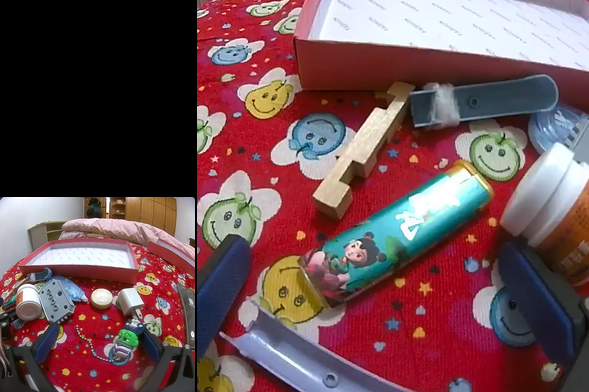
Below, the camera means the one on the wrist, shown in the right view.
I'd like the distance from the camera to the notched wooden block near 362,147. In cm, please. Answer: 12.5
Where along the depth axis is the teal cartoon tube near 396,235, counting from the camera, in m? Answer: 0.103
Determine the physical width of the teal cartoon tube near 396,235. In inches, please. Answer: 0.8
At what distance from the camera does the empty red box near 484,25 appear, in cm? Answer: 21.4
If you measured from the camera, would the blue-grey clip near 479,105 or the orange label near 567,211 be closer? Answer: orange label
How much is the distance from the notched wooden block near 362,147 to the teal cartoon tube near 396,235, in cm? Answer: 4.1
